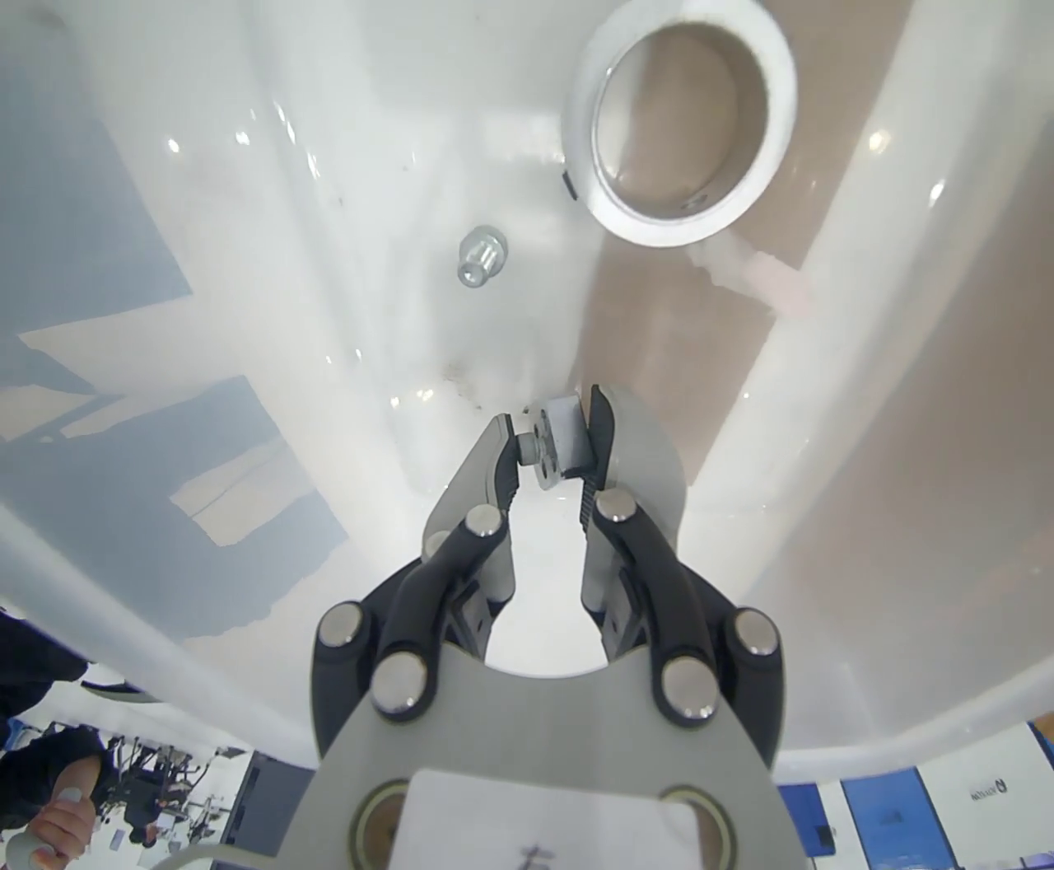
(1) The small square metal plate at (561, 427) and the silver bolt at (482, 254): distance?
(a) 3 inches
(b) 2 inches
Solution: (b)
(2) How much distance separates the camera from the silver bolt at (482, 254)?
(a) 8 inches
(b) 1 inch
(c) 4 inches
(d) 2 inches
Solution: (c)
